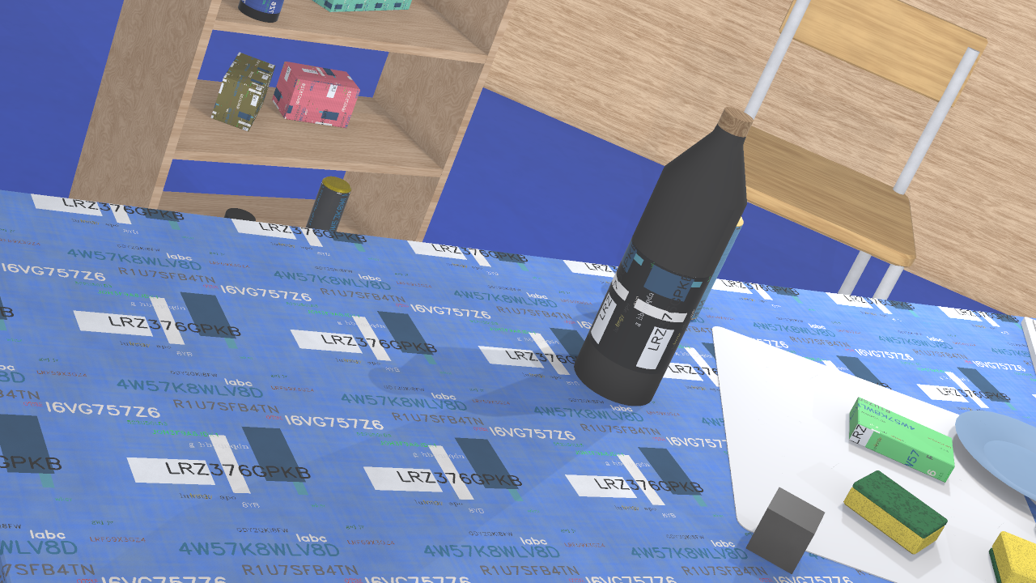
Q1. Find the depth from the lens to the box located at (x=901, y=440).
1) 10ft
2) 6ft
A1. 2

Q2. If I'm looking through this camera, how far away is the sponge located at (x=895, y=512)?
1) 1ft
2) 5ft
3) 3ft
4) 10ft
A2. 2

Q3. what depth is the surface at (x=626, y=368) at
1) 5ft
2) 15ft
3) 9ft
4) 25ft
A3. 1

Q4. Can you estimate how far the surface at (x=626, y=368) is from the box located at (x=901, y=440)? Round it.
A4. 1ft

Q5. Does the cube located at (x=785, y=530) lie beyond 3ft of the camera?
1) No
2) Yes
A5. 2

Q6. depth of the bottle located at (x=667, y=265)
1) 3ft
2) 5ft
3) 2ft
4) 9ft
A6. 2

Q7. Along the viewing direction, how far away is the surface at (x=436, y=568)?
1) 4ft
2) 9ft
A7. 1

